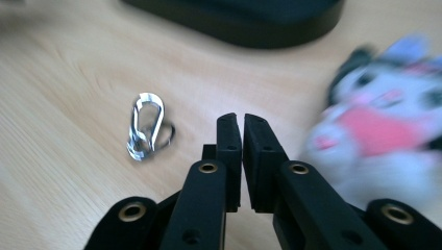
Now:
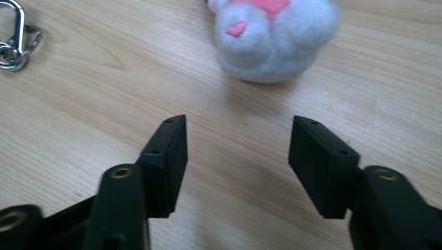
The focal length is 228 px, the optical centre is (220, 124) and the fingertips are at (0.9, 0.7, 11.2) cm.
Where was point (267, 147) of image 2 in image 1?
out of view
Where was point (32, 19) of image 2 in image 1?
[167, 113]
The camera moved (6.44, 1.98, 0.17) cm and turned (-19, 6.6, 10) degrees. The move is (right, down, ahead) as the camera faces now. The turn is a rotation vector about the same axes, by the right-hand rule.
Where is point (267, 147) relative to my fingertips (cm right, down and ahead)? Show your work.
Same point in image 1: out of view, so can't triangulate
Depth by eye ≈ 12.5 cm
Right of the camera = (x − centre x) × depth ÷ focal length = (267 − 220) × 12.5 ÷ 228 = 2.6 cm
Down from the camera = (y − centre y) × depth ÷ focal length = (147 − 124) × 12.5 ÷ 228 = 1.3 cm
From the fingertips = (right, down, depth) − fingertips = (2.6, 1.3, 12.5) − (0.9, 0.7, 11.2) = (1.7, 0.6, 1.3) cm
Is that point where the fingertips would close? maybe
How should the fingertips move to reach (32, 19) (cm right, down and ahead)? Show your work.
Same point in image 1: (167, 113)
Lens distortion: small
Corrected for the turn = (167, 113) rotated by (19, -6.6, -10) degrees = (125, 45)
Disparity in x = 125 − 32 = 93 px
Pixels from centre = 125 − 220 = -95 px
Depth = (focal length × move right − pixels from centre × move ahead) ÷ disparity = (228 × 6.44 − (-95) × 0.17) ÷ 93 = (1468.32 − (-16.15)) ÷ 93 = 1484.47 ÷ 93 = 16.0 cm
Right of the camera ≈ -13.3 cm
Down from the camera ≈ -7.5 cm
From the fingertips = (right, down, depth) − fingertips = (-13.3, -7.5, 16.0) − (0.9, 0.7, 11.2) = (-14.2, -8.2, 4.8) cm
Is that point where the fingertips would close? no
